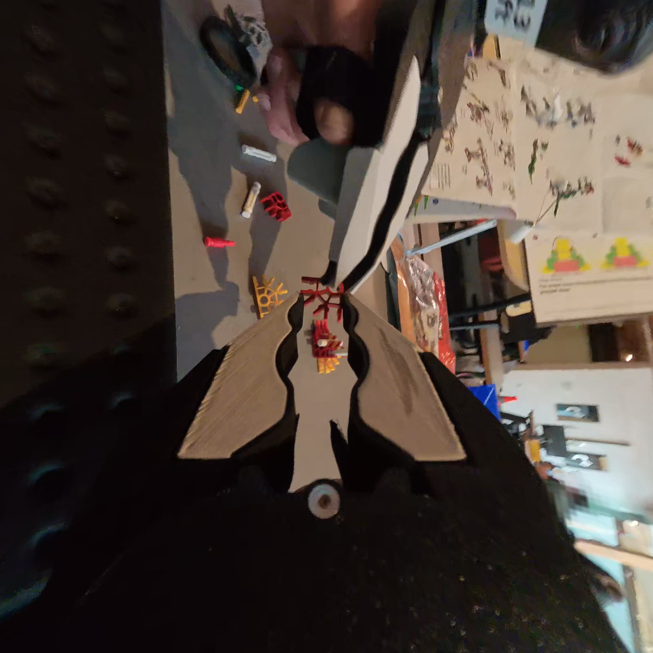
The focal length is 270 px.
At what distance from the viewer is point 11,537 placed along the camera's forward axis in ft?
0.304

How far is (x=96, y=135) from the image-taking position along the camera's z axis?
123mm

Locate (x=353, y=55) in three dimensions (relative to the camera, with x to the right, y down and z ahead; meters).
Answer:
(0.012, -0.118, 0.119)

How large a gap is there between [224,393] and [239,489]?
0.090 feet

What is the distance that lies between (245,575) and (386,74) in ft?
0.512

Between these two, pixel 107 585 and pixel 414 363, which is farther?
pixel 414 363

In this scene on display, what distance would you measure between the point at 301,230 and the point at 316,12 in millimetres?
150

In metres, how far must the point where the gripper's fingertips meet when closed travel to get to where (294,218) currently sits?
0.141

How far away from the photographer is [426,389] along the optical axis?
0.080 m

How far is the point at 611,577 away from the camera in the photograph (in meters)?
1.959

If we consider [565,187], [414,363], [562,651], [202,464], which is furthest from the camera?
[565,187]

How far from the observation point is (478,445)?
2.59 inches

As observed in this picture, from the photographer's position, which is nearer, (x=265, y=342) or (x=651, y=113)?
(x=265, y=342)

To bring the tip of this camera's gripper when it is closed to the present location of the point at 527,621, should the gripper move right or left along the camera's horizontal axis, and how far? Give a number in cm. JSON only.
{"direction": "right", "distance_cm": 2.8}

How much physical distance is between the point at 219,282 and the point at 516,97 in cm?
39.0

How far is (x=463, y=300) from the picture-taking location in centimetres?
142.5

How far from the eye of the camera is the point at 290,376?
232 mm

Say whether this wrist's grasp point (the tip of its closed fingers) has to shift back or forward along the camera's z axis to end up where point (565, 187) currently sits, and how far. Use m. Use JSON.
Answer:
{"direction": "forward", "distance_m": 0.191}

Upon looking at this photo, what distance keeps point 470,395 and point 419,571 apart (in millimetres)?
49

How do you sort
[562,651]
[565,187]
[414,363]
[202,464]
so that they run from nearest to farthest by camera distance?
[562,651] → [202,464] → [414,363] → [565,187]

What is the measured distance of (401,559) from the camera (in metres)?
0.044

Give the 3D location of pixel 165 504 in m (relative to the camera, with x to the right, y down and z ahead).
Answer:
(-0.032, 0.035, 0.054)

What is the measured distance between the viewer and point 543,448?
4.754m

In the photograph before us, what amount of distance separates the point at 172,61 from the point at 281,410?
0.237 metres

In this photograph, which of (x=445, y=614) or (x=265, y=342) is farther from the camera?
(x=265, y=342)

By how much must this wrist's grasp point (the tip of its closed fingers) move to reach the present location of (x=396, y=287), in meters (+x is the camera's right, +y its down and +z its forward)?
(0.103, -0.043, 0.257)

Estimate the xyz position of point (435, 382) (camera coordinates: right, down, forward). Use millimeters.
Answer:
(33, 17, 83)
